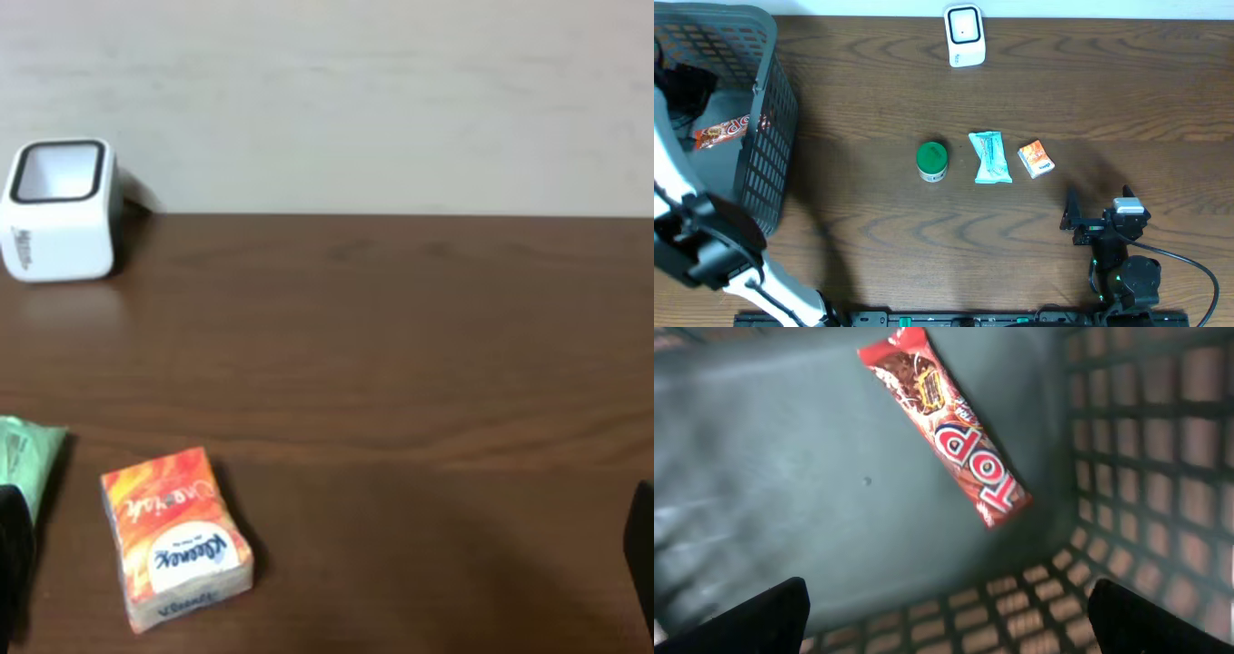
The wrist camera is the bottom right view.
[INFO] L/R of the grey basket at pixel column 1162, row 463 w.r.t. gripper: right
[INFO] TCP correction for the red chocolate bar at pixel column 949, row 422 (centimeters): right 0.3 and up 1.8
[INFO] depth of the grey basket at pixel column 1162, row 463 (centimeters): 19.9
